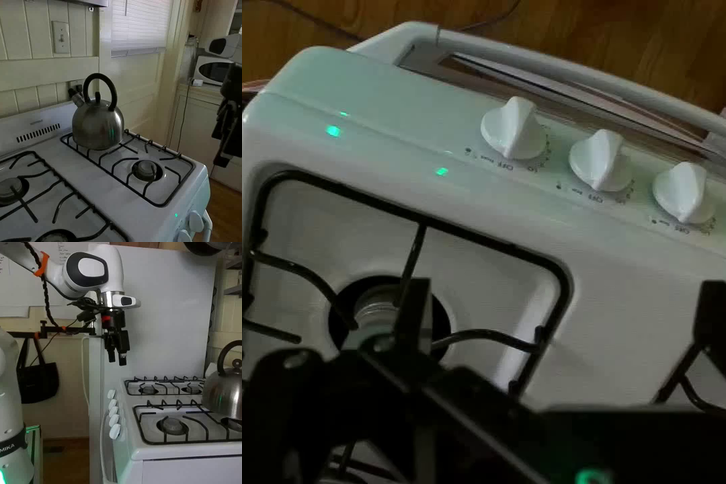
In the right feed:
- Please tell me the depth of pixel column 577, row 277 as seen from the camera.
- 34.4cm
- Straight-line distance, pixel column 390, row 265 to pixel column 256, row 224?
- 9.9cm
- Any idea how far pixel column 567, row 359 is from pixel column 577, row 277?
- 7.0cm
- What's the z-distance of pixel column 567, row 359 from the camera?
- 37.2cm
- Of pixel column 681, row 27 and pixel column 256, row 224, which one is farther from the camera?
- pixel column 681, row 27
- From this vantage point, how far off is pixel column 511, row 319?
- 37.0cm
- Please tell me the depth of pixel column 518, row 347 as seen from the camera.
- 36.7cm
- dist pixel column 681, row 27 to pixel column 518, row 347?
- 98.8cm
